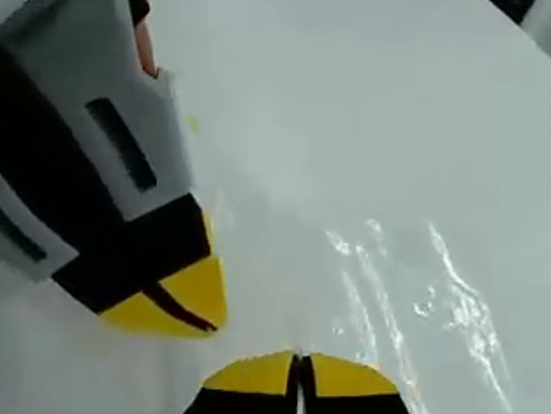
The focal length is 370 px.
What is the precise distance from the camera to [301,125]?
1.008 feet

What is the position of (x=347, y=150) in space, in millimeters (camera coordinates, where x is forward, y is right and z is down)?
(305, 60, -47)

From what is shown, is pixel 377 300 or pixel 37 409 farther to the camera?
pixel 377 300

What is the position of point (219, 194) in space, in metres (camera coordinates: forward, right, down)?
(0.245, -0.037, -0.008)

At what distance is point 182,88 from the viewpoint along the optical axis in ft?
0.962

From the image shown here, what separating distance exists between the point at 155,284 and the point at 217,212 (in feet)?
0.401

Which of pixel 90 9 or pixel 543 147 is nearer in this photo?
pixel 90 9

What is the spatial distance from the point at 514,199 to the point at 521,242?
58 millimetres

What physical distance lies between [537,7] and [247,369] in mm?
2414

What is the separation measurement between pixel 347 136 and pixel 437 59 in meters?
0.296

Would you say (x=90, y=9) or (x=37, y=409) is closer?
(x=90, y=9)

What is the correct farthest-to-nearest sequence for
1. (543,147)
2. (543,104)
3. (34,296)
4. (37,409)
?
1. (543,104)
2. (543,147)
3. (34,296)
4. (37,409)

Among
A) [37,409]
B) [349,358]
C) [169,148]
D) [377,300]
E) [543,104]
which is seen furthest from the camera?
[543,104]

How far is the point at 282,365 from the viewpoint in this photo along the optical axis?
0.311 feet

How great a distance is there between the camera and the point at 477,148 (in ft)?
1.220

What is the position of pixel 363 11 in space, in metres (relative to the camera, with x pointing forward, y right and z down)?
(0.512, 0.136, -0.305)

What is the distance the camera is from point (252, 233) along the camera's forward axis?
23.5 centimetres

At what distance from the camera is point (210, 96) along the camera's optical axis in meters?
0.297

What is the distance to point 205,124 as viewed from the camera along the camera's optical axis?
27.8cm

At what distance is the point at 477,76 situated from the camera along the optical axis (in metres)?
0.506

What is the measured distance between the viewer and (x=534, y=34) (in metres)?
1.636

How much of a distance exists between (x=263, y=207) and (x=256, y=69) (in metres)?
0.157

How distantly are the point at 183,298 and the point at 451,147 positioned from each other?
13.03 inches
